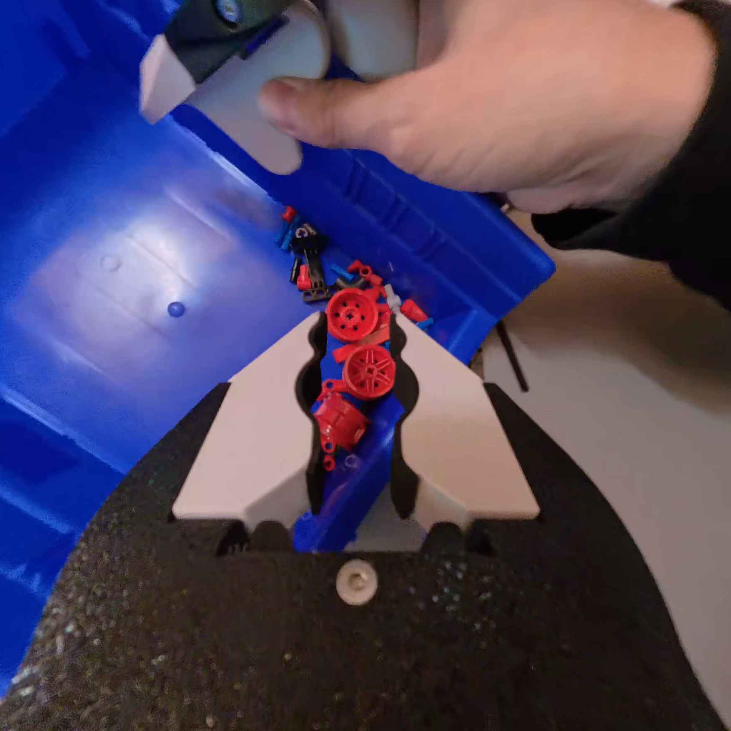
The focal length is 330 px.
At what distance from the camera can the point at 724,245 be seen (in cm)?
10.2

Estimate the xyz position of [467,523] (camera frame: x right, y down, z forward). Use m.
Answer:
(0.019, 0.030, 0.065)

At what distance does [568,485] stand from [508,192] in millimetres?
97

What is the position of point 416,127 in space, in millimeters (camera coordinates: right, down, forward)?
(15, -69, 94)

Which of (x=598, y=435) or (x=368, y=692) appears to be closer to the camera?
(x=368, y=692)

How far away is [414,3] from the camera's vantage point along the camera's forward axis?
9.8 centimetres

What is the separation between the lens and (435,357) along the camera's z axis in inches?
4.21

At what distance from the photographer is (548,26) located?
0.077 meters

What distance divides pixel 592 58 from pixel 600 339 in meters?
0.186

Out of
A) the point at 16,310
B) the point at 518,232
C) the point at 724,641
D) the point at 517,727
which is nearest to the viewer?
the point at 517,727

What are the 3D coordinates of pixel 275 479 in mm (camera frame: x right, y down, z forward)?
(-18, 23, 69)

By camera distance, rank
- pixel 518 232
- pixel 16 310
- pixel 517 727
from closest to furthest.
pixel 517 727 < pixel 518 232 < pixel 16 310

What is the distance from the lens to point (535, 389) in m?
0.222

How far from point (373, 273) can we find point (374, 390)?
0.242 feet

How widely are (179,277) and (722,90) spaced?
221 mm

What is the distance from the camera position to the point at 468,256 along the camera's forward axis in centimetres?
14.6

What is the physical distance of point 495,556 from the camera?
0.059 meters

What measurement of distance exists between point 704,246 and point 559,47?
0.076 metres

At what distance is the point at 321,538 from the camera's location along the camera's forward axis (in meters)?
0.146

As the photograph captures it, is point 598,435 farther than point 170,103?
Yes

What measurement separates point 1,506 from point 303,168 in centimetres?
19.1

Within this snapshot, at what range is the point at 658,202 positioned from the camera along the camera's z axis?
0.094m

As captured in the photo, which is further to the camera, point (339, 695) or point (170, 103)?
point (170, 103)
